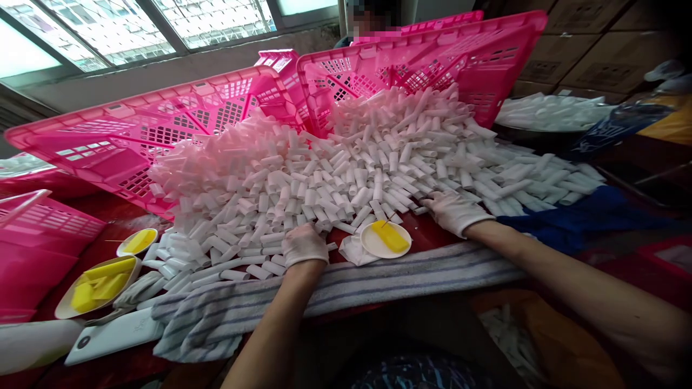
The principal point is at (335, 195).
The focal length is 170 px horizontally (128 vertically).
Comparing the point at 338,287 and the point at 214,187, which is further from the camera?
the point at 214,187

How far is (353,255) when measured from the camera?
0.352 metres

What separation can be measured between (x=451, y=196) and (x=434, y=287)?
224 millimetres

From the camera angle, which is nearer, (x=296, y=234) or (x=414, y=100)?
(x=296, y=234)

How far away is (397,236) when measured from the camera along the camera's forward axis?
0.341 meters

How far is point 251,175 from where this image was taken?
1.455ft

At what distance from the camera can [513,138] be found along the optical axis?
0.518 m

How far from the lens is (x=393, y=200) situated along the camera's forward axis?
16.11 inches

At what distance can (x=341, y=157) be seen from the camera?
18.19 inches

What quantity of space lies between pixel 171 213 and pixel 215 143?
0.885 feet

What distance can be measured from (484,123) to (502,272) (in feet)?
1.545

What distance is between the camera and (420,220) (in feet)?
1.317

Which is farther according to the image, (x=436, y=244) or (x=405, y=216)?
(x=405, y=216)

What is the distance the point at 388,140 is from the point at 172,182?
0.606 m

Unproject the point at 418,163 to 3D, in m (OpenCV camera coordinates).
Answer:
(0.212, -0.109, 0.434)

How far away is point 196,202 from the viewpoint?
1.442 feet

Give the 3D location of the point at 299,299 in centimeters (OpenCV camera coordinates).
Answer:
(-5.3, 20.6, 25.3)

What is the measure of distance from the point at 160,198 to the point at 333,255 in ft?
1.556

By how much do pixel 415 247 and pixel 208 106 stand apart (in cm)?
71.4

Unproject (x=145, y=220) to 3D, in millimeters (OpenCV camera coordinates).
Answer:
(-632, 109, 564)

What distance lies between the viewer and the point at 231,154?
0.465 m

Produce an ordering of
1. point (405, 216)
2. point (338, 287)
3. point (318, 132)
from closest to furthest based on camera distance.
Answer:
1. point (338, 287)
2. point (405, 216)
3. point (318, 132)

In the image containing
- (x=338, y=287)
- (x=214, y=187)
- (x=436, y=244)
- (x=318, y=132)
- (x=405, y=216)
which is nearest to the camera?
(x=338, y=287)
